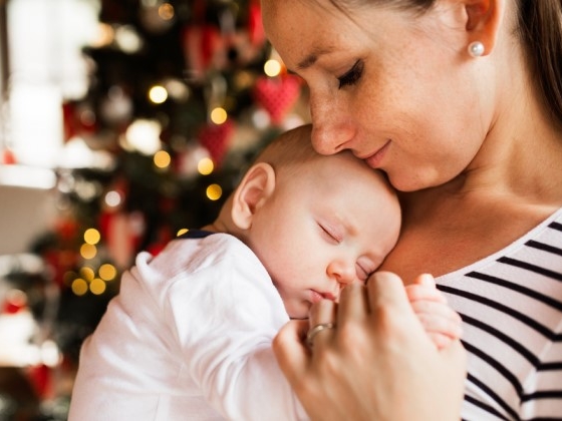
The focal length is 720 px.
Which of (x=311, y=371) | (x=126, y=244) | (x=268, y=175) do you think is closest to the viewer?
(x=311, y=371)

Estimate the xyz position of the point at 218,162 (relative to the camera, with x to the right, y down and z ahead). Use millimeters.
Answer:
(-250, -190, 2848)

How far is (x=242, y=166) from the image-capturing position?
2.77 m

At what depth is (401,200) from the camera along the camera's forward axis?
4.10 feet

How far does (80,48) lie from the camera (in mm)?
2935

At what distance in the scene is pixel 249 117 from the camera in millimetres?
2937

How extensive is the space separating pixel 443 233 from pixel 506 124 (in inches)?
7.2

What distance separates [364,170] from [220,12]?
193 centimetres

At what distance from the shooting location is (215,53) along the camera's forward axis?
2804 mm

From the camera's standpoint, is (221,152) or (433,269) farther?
(221,152)

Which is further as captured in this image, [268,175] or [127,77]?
[127,77]

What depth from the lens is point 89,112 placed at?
2981 millimetres

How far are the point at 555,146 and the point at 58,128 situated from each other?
6240mm

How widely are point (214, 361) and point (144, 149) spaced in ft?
7.59

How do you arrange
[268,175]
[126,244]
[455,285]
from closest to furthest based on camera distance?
[455,285]
[268,175]
[126,244]

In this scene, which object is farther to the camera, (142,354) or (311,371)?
(142,354)

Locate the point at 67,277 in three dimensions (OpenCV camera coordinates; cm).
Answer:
(-91, 29, 303)

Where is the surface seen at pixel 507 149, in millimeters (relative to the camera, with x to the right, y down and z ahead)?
(334, -90, 1085)

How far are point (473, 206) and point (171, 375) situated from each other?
0.51 m

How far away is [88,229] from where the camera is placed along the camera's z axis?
9.93 ft

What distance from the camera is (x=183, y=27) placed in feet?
9.27

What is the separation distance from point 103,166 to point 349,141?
6.84ft

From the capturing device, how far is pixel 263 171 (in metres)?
1.17
